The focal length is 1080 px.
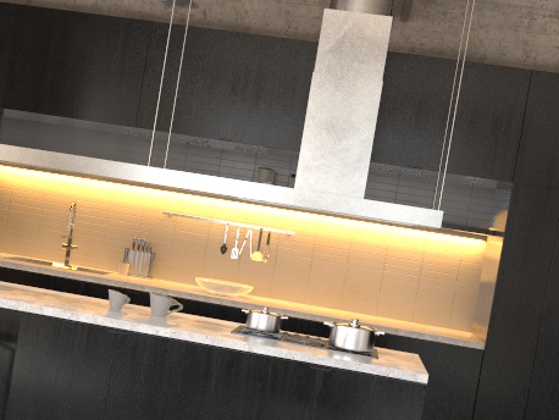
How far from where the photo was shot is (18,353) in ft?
18.8

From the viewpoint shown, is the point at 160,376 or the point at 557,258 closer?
the point at 160,376

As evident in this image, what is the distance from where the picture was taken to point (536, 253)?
326 inches

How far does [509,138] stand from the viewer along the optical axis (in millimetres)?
8320

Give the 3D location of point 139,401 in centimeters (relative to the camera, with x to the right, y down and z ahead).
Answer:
(-74, 102, 569)

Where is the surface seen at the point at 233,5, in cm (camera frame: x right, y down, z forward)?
(-41, -178, 954)

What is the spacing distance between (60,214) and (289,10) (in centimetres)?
270

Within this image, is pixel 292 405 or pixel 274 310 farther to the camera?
pixel 274 310

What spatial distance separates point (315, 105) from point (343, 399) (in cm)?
159

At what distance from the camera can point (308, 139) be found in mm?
5955

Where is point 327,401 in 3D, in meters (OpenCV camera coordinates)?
(0.25, 0.99, 5.62)

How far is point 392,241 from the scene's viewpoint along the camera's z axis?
9.37m

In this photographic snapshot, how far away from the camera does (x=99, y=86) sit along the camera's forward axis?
855 centimetres

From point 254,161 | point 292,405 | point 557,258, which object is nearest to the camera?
point 292,405

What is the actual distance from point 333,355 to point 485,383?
9.50 feet

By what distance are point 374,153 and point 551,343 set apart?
1.93 metres

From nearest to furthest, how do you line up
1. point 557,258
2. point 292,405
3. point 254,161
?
1. point 292,405
2. point 557,258
3. point 254,161

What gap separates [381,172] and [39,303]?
423 centimetres

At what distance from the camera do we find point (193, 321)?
6.28 m

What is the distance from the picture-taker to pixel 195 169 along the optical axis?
9.50 m

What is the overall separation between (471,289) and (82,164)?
4.39 m

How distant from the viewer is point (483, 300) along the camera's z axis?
29.0 feet
